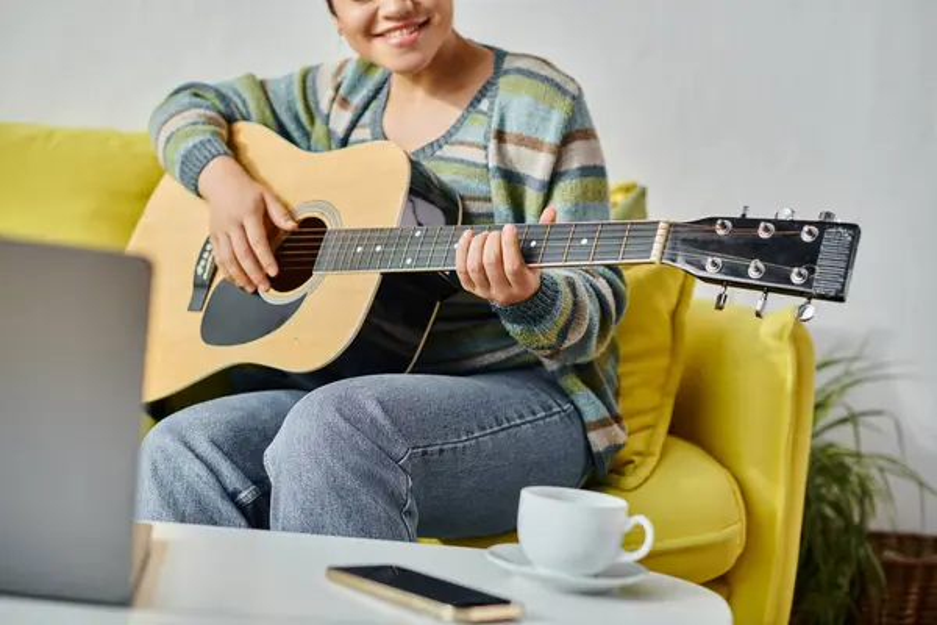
For a two-finger grasp, how wide is the white coffee cup @ (577, 530)?
[A] 0.15 m
[B] 0.27 m
[C] 0.49 m
[D] 0.08 m
[D] 0.08 m

Which sits further from the lens, the acoustic guitar @ (409, 266) or the white coffee cup @ (577, 530)?
[A] the acoustic guitar
[B] the white coffee cup
[A] the acoustic guitar

What's your best estimate of how long the white saucer @ (562, 580) is?
[A] 0.06 m
[B] 0.16 m
[C] 0.09 m
[D] 0.27 m
[B] 0.16 m

Work out how long the acoustic guitar @ (409, 266) is.
[A] 0.93 m
[B] 1.82 m
[A] 0.93 m

How far does the white coffee cup @ (577, 530) extend at its longest?
[A] 0.13 m
[B] 0.26 m
[C] 0.07 m
[A] 0.13 m

